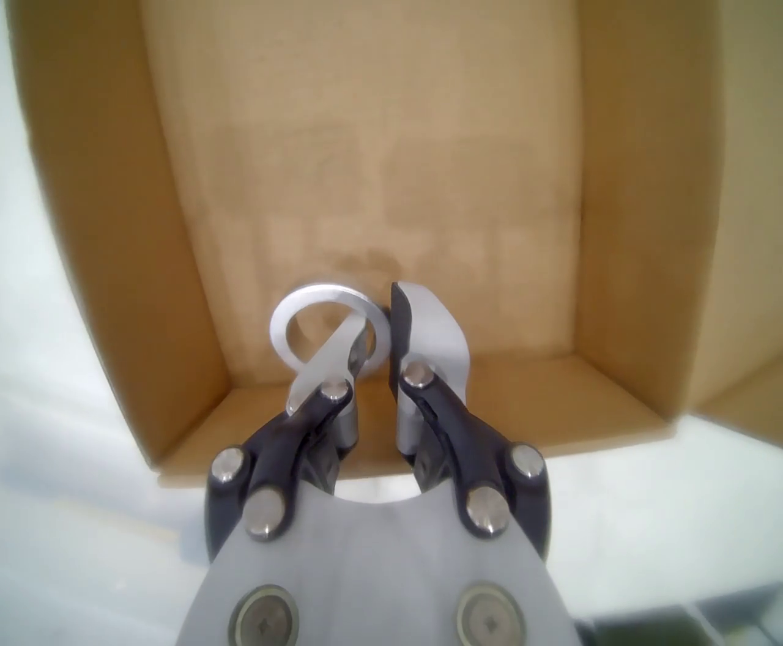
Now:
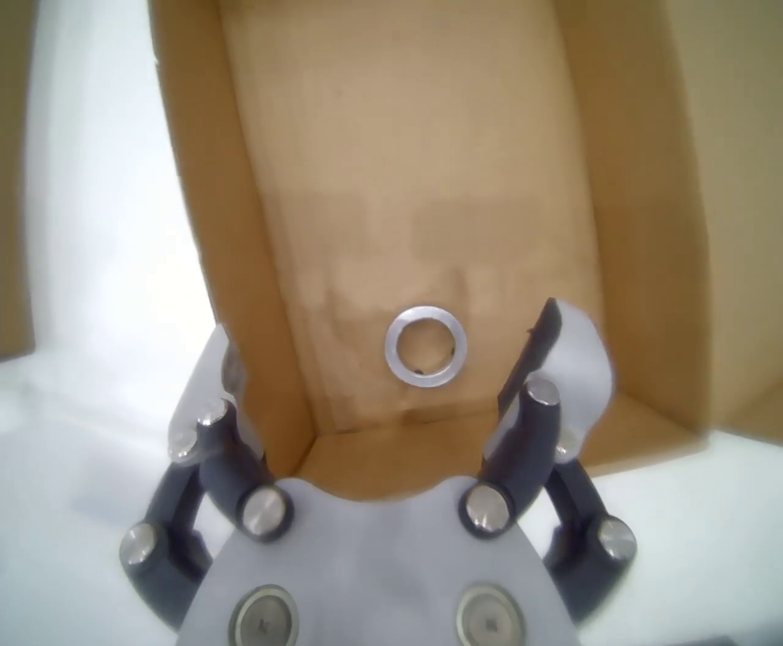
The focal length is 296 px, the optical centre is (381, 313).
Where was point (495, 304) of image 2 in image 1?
[463, 260]
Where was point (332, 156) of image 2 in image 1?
[252, 54]
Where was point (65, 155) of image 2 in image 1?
out of view
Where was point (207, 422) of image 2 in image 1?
moved
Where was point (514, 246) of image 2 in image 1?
[490, 186]
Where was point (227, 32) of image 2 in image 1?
out of view
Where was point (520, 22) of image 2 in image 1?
out of view
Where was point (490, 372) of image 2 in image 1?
hidden
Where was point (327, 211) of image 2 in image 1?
[248, 131]
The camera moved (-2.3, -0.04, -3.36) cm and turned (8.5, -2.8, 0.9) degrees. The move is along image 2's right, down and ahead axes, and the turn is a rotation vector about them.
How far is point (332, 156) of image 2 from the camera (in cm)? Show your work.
Match in image 1: (252, 54)
Lens distortion: too large to triangulate
Depth by eye ≈ 17.8 cm
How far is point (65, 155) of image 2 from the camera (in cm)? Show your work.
Match in image 1: out of view, so can't triangulate
Depth by eye ≈ 19.0 cm
